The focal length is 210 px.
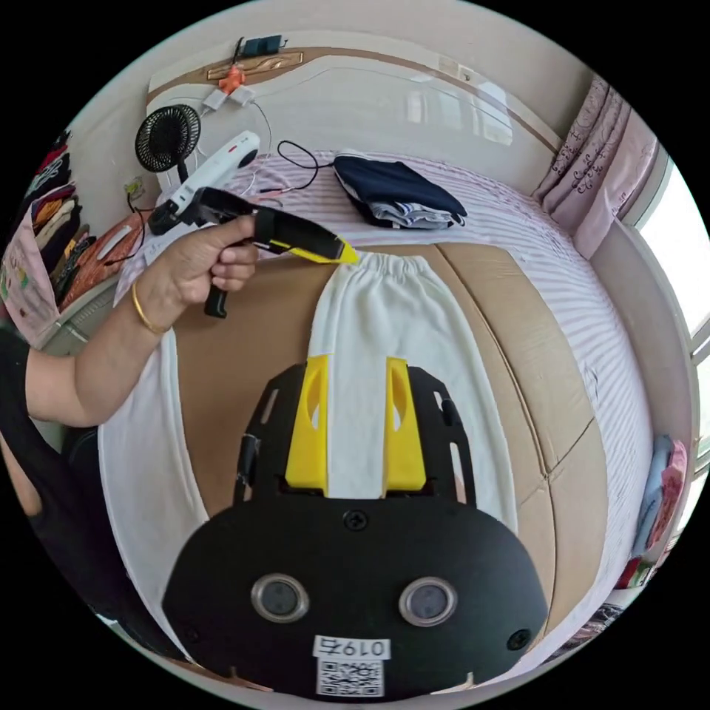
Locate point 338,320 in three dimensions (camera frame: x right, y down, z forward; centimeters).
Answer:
(-3.1, -8.6, 45.0)

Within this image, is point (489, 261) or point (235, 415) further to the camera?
point (489, 261)

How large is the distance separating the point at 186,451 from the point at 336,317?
41.6cm

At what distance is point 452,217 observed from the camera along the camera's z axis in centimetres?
64.5

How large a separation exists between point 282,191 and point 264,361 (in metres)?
0.770

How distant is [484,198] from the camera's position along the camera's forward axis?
0.946 meters

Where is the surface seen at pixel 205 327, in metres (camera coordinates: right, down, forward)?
(-0.333, -0.074, 0.402)

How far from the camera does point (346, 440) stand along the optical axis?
14.56 inches

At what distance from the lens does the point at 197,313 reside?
1.340 ft

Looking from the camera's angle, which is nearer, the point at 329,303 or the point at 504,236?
the point at 329,303

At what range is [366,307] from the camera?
47.3 cm

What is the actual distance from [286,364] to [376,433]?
8.71 inches

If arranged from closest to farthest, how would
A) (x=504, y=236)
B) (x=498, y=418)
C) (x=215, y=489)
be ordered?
(x=215, y=489)
(x=498, y=418)
(x=504, y=236)

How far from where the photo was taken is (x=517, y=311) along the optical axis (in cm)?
57.5

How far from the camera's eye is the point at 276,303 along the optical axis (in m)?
0.454

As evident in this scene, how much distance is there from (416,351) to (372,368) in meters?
0.109

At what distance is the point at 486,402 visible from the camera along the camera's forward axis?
426 mm

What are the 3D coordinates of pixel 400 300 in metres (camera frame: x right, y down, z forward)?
(0.116, -0.144, 0.489)

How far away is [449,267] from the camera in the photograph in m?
0.599

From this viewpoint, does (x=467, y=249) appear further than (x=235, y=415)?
Yes

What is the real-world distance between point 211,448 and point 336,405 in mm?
256

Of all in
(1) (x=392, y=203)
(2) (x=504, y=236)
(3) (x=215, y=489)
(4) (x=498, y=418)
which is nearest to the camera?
(3) (x=215, y=489)

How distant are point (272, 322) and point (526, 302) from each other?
0.855m
